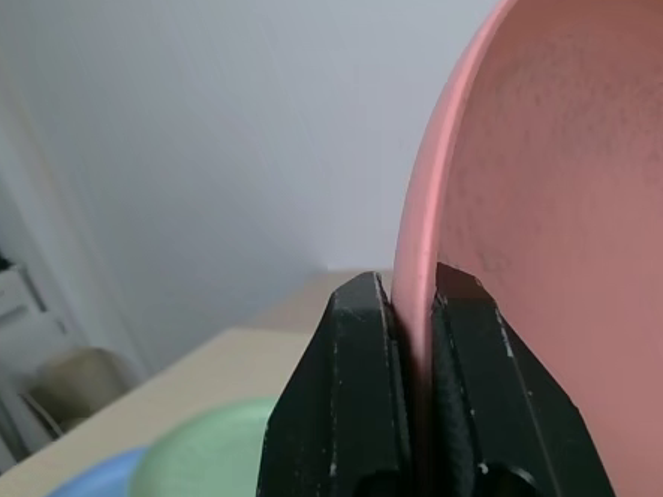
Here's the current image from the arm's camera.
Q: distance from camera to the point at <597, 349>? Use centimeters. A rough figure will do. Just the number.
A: 13
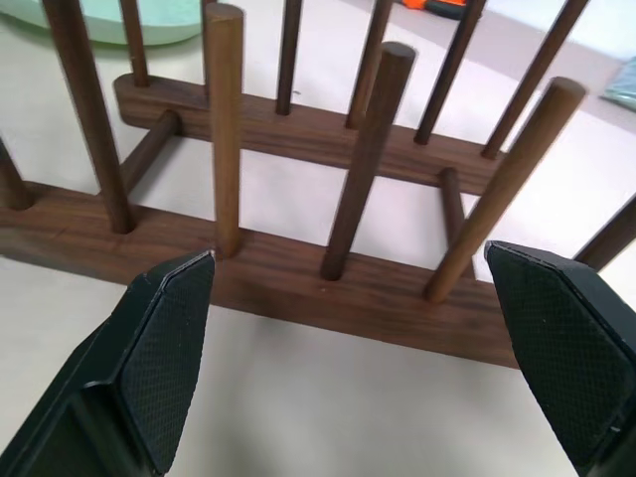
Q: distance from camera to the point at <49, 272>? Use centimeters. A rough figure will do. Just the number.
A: 14
